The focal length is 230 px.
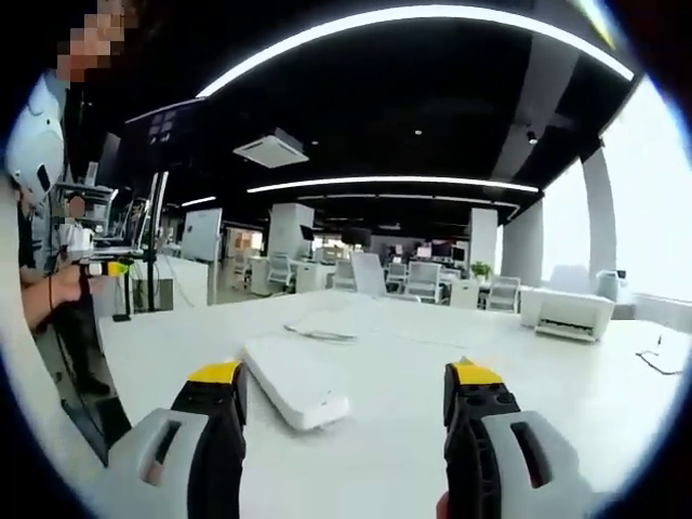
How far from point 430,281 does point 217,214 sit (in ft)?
9.25

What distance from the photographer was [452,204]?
5209mm

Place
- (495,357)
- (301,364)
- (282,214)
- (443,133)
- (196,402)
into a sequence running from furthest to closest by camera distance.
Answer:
(282,214)
(443,133)
(495,357)
(301,364)
(196,402)

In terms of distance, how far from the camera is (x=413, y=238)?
538.2 cm

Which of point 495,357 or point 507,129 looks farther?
point 507,129

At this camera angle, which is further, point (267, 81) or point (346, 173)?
point (346, 173)

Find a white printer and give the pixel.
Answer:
[568,311]

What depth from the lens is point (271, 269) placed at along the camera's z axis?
416.7cm

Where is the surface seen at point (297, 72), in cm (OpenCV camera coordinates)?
(-48.6, -195.3, 170.6)

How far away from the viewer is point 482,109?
1.79 meters

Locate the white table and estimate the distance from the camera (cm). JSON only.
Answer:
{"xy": [389, 454], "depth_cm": 16.6}

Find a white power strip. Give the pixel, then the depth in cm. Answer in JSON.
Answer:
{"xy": [294, 381], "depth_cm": 24.3}

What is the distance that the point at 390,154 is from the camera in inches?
132.86

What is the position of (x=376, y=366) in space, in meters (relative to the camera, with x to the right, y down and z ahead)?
(0.059, 0.193, 0.393)

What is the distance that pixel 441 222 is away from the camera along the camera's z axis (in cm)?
548.7

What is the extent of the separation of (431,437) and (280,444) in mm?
166

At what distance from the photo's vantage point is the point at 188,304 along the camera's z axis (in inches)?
68.58

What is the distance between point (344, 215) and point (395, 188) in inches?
58.05

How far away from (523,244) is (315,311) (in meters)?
5.32

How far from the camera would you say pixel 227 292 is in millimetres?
4034
